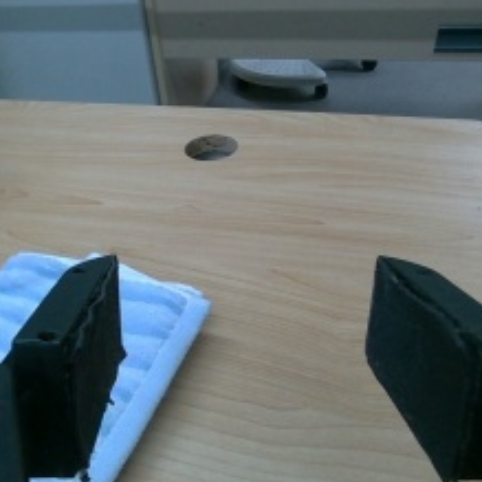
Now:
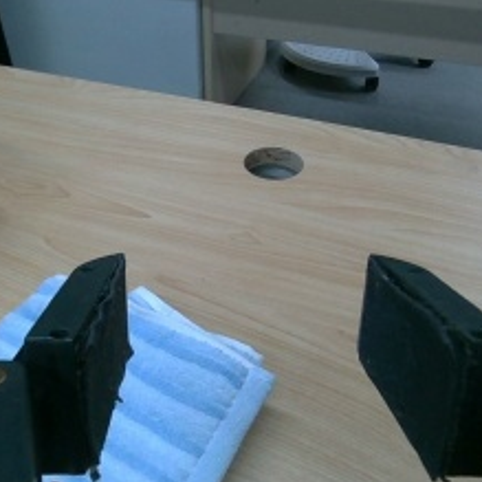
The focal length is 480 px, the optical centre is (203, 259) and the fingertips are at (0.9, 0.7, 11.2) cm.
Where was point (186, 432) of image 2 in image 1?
[136, 354]
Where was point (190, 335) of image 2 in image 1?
[136, 280]
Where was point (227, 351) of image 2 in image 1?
[168, 287]
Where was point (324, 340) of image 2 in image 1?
[260, 278]
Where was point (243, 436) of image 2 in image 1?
[186, 350]
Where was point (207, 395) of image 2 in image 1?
[152, 322]
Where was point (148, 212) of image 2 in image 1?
[100, 199]
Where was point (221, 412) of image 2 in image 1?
[164, 333]
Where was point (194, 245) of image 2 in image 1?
[142, 220]
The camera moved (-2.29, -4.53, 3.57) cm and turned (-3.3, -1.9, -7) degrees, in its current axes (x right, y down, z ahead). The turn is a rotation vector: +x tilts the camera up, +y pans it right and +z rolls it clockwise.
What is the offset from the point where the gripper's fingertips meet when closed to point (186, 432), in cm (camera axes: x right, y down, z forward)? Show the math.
Match in image 1: (136, 354)
Lens distortion: small
Corrected for the turn = (136, 354) rotated by (3.3, 1.9, 7) degrees = (143, 318)
Disparity in y = 318 - 432 = -114 px
Pixels from centre = 318 - 259 = 59 px
Depth = (focal length * move down - pixels from centre * move ahead) / disparity = (480 * (-4.53) - 59 * 3.57) / (-114) = (-2174.4 - 210.63) / (-114) = -2385.03 / (-114) = 20.9 cm
Right of the camera = (x - centre x) * depth / focal length = (186 - 203) * 20.9 / 480 = -0.7 cm
Down from the camera = (y - centre y) * depth / focal length = (432 - 259) * 20.9 / 480 = 7.5 cm
Offset = (right, down, depth) - fingertips = (-0.7, 7.5, 20.9) - (0.9, 0.7, 11.2) = (-1.6, 6.8, 9.7) cm
Between the fingers? no
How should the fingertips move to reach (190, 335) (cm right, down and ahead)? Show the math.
Match in image 1: (136, 280)
Lens distortion: small
Corrected for the turn = (136, 280) rotated by (3.3, 1.9, 7) degrees = (152, 245)
Disparity in y = 245 - 335 = -90 px
Pixels from centre = 245 - 259 = -14 px
Depth = (focal length * move down - pixels from centre * move ahead) / disparity = (480 * (-4.53) - (-14) * 3.57) / (-90) = (-2174.4 - (-49.98)) / (-90) = -2124.42 / (-90) = 23.6 cm
Right of the camera = (x - centre x) * depth / focal length = (190 - 203) * 23.6 / 480 = -0.6 cm
Down from the camera = (y - centre y) * depth / focal length = (335 - 259) * 23.6 / 480 = 3.7 cm
Offset = (right, down, depth) - fingertips = (-0.6, 3.7, 23.6) - (0.9, 0.7, 11.2) = (-1.5, 3.0, 12.4) cm
Between the fingers? no
